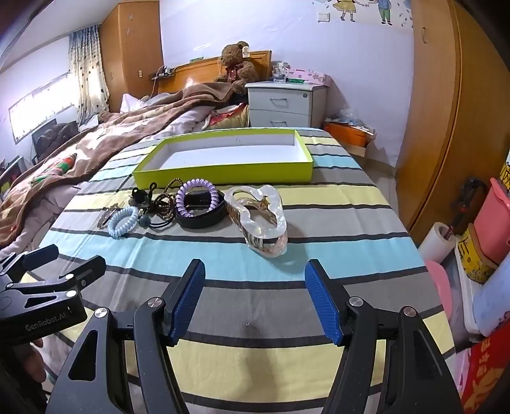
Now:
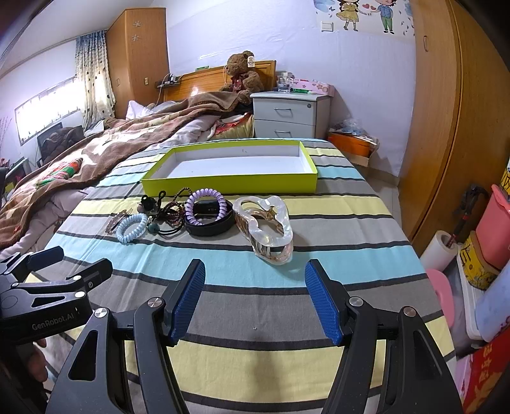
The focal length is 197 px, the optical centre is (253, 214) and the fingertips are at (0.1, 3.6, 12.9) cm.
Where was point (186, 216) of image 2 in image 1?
[177, 207]
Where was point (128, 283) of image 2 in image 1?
[119, 278]
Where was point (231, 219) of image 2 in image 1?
[223, 210]
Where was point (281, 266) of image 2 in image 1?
[275, 259]
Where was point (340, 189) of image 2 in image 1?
[337, 179]
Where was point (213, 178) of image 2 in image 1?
[206, 168]
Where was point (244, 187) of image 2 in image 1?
[238, 176]
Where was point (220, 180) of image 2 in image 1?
[213, 170]
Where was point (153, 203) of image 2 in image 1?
[144, 195]
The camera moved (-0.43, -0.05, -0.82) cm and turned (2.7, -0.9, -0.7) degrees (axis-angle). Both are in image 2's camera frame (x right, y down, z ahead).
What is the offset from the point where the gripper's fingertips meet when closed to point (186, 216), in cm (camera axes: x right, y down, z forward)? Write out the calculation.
Match in image 1: (177, 207)
Lens distortion: small
Corrected for the turn = (177, 207) rotated by (-2.7, 0.9, 0.7) degrees = (181, 215)
Shift in x = 181 − 186 = -5 px, too small to triangulate
Depth by eye ≈ 23.3 cm
Right of the camera ≈ -8.3 cm
Down from the camera ≈ 0.3 cm
From the fingertips = (right, down, depth) − fingertips = (-8.3, 0.3, 23.3) − (0.1, 3.6, 12.9) = (-8.4, -3.3, 10.4) cm
Is that point where the fingertips would close? no
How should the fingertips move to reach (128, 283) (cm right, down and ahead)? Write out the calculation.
Match in image 1: (119, 278)
Lens distortion: too large to triangulate
Depth by eye ≈ 17.0 cm
Right of the camera ≈ -13.4 cm
Down from the camera ≈ 7.4 cm
From the fingertips = (right, down, depth) − fingertips = (-13.4, 7.4, 17.0) − (0.1, 3.6, 12.9) = (-13.5, 3.8, 4.1) cm
Is that point where the fingertips would close? no
